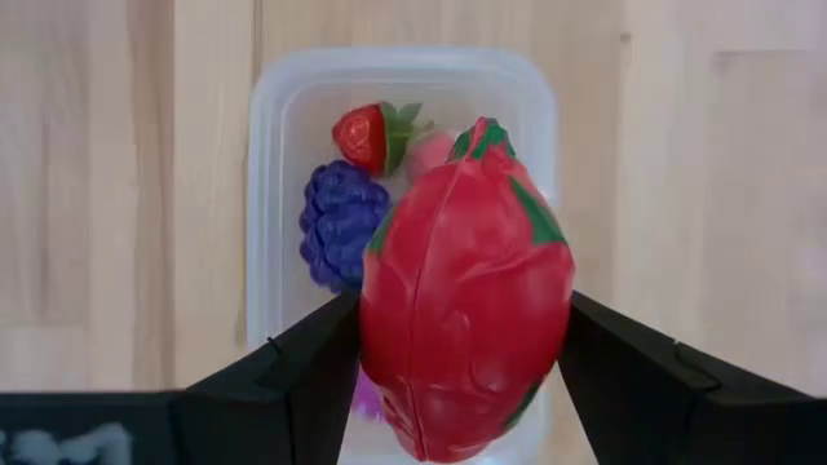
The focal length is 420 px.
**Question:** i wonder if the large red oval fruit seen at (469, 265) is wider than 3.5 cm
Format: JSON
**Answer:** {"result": true}

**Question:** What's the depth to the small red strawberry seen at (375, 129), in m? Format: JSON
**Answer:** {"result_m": 0.188}

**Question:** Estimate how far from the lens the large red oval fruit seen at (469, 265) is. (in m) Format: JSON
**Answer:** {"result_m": 0.080}

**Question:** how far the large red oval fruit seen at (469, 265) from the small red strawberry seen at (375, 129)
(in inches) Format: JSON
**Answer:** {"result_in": 4.9}

